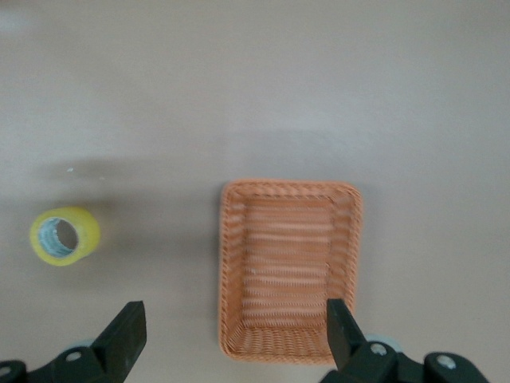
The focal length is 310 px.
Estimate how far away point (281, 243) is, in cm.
59.5
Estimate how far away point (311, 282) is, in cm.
60.3
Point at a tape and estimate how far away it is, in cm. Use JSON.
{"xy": [49, 246], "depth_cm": 57.2}
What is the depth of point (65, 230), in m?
0.61
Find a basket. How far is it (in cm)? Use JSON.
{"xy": [289, 245], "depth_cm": 59.5}
